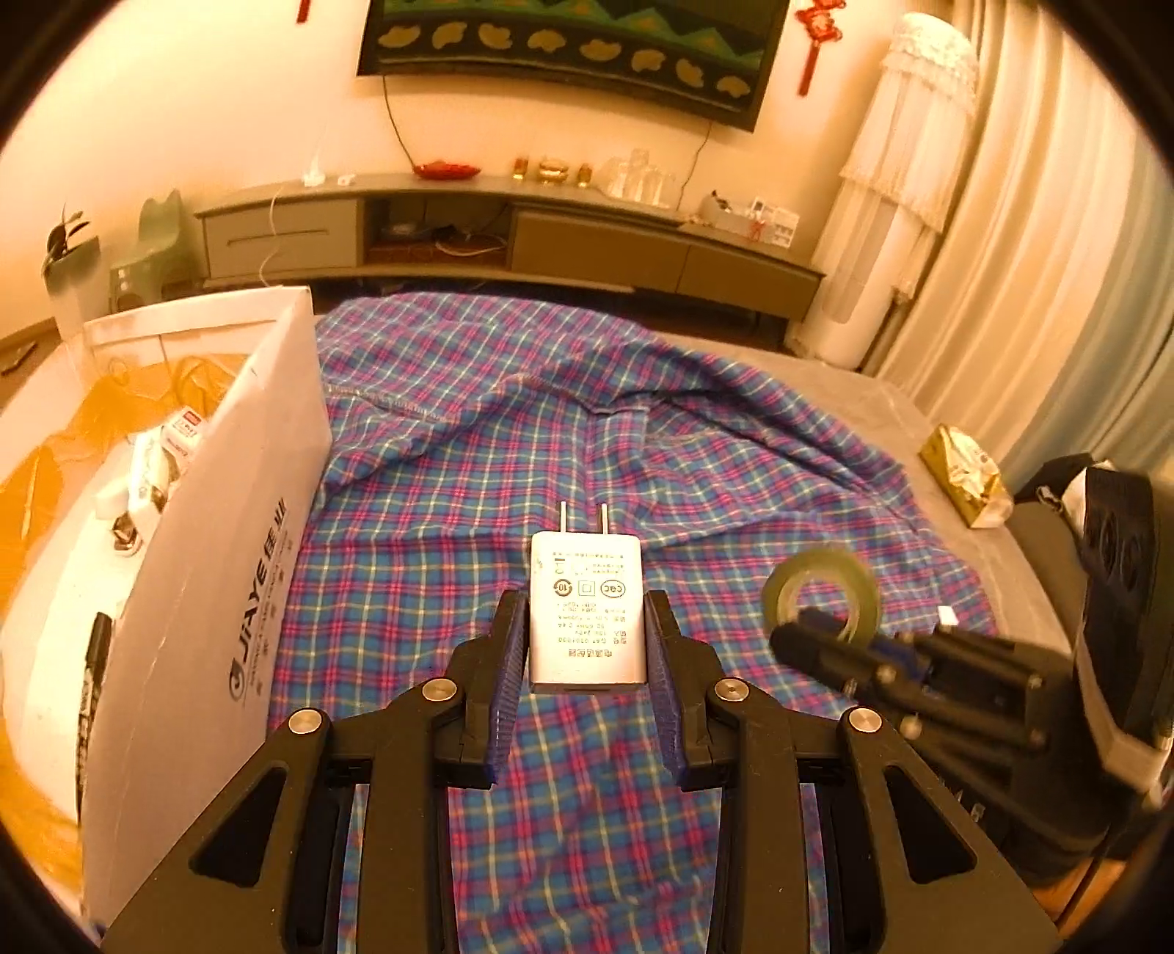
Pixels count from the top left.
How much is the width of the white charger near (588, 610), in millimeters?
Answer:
About 30 mm
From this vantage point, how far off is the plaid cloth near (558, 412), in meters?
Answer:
About 0.353 m
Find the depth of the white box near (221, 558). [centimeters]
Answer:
About 13.1 cm
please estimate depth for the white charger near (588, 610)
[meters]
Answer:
About 0.112 m
